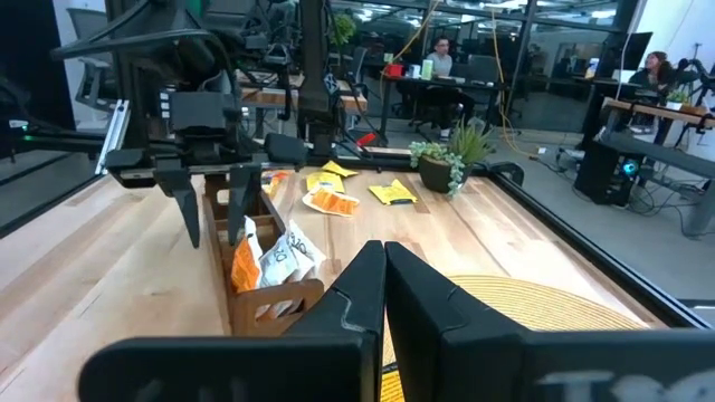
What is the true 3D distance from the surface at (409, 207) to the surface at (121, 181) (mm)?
Estimated: 405 mm.
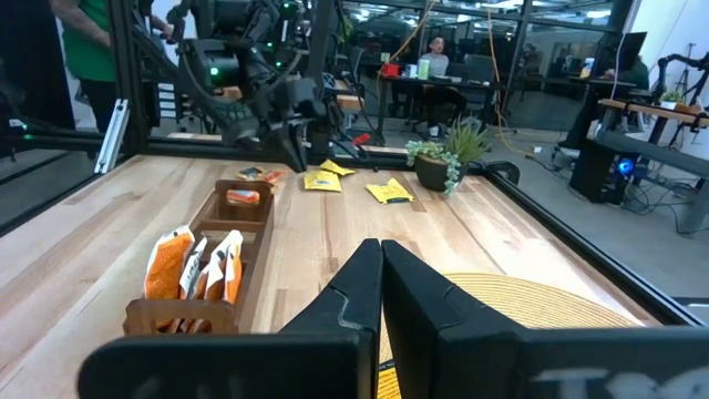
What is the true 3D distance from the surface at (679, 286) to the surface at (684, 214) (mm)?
Estimated: 1240 mm.
